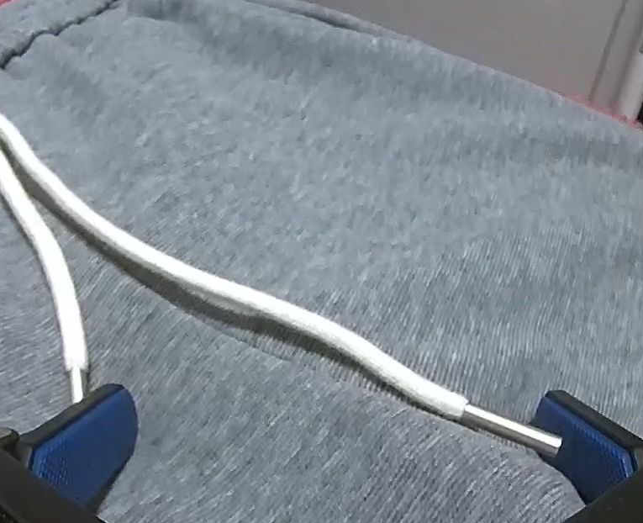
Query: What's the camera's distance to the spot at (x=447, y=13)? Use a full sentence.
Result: The spot at (x=447, y=13) has a depth from the camera of 1604 millimetres.
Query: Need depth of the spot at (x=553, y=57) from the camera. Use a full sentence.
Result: Looking through the camera, the spot at (x=553, y=57) is about 1551 millimetres away.
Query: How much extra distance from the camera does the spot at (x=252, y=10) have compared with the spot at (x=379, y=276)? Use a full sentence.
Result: The depth of the spot at (x=252, y=10) exceeds that of the spot at (x=379, y=276) by 121 millimetres.
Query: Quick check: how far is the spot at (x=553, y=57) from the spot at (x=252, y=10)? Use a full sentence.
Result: Between the spot at (x=553, y=57) and the spot at (x=252, y=10), the distance is 1480 millimetres.
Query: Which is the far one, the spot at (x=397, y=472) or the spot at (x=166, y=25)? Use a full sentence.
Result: From the camera's viewpoint, the farther of the spot at (x=397, y=472) and the spot at (x=166, y=25) is the spot at (x=166, y=25).
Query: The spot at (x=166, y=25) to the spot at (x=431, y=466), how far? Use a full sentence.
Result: The segment joining the spot at (x=166, y=25) and the spot at (x=431, y=466) has a length of 242 millimetres.
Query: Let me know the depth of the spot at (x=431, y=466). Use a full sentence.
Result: The spot at (x=431, y=466) appears at a camera distance of 116 millimetres.
